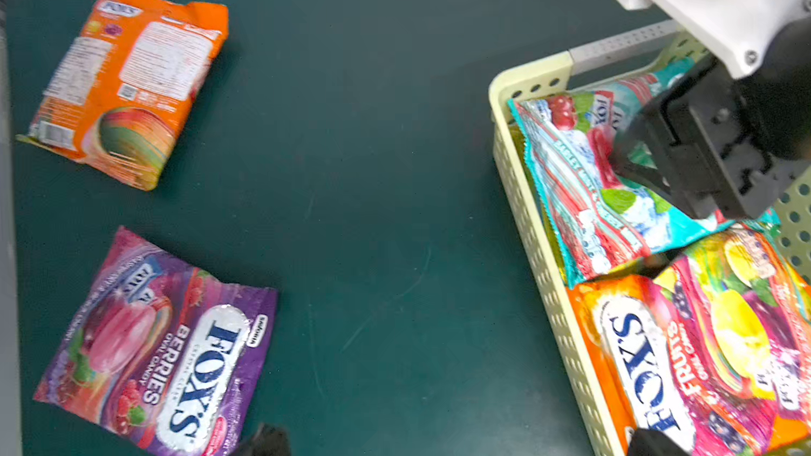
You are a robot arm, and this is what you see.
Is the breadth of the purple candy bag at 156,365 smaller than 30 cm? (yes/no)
Yes.

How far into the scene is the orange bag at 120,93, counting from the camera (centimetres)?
31.5 cm.

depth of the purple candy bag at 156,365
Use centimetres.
25.6 cm.

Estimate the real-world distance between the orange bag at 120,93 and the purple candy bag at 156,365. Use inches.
8.9 in.

